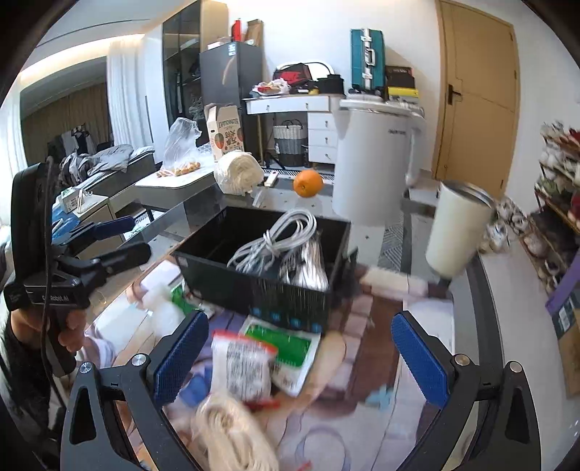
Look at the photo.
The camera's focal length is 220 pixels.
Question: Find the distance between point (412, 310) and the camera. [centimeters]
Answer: About 23.8 centimeters.

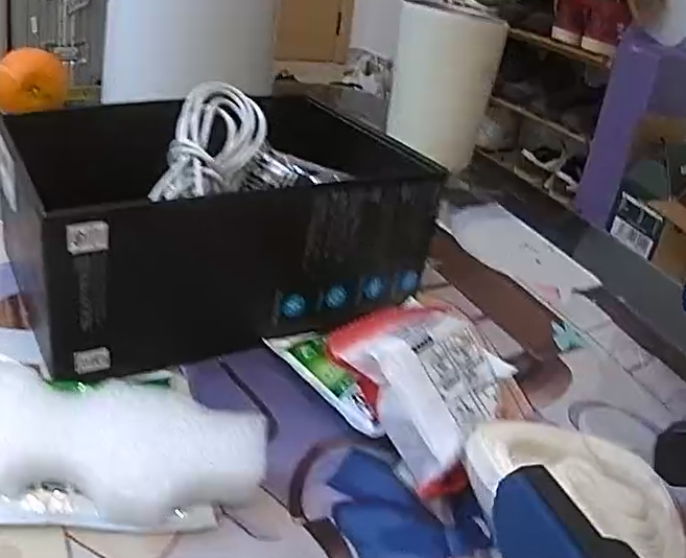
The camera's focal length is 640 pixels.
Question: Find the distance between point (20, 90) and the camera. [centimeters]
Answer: About 42.8 centimeters.

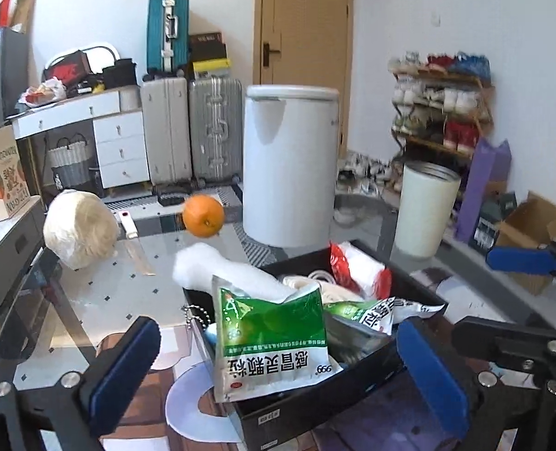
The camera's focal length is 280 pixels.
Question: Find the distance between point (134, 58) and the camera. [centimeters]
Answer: About 165.3 centimeters.

